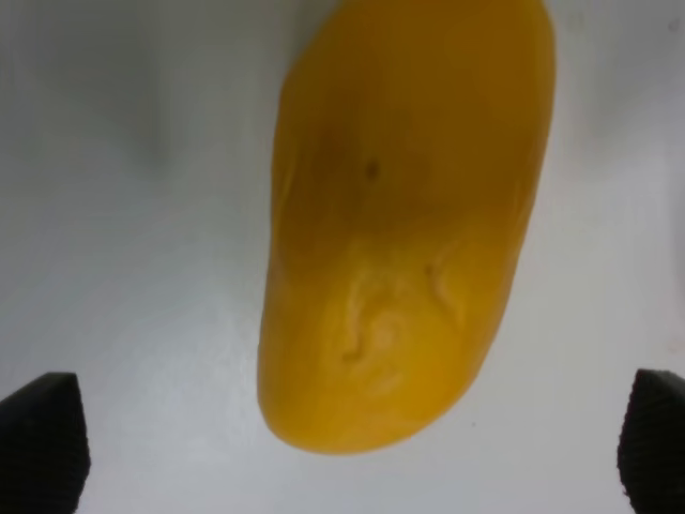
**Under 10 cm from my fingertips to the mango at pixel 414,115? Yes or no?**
Yes.

